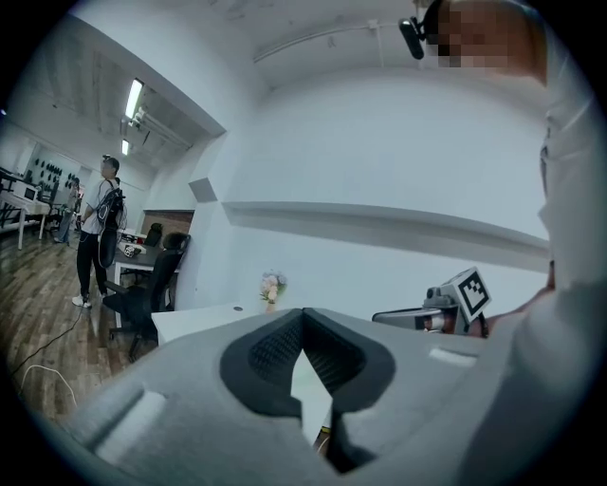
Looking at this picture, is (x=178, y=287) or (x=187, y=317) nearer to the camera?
(x=187, y=317)

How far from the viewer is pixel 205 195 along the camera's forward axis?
1.12 meters

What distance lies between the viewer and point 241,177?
1050 mm

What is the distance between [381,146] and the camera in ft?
2.09

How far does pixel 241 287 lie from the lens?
1022 millimetres

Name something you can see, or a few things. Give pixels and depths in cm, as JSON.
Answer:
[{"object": "vase", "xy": [270, 306], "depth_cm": 80.3}]

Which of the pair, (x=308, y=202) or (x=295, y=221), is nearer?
(x=308, y=202)

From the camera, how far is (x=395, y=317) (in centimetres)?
17.3

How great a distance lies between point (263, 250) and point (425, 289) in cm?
100.9

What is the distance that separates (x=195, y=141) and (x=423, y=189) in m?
3.84

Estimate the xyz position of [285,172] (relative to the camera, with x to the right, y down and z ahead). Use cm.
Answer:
(-11.6, -44.4, 85.8)

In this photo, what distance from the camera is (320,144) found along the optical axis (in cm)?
79.9

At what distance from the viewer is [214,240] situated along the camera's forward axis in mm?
1093

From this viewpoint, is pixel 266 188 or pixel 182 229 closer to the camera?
pixel 266 188

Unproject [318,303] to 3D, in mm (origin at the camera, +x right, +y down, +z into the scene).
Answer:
(85, 350, 772)

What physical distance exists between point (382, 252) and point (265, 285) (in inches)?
25.39

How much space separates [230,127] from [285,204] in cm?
105.9

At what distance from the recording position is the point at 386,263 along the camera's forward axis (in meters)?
0.67
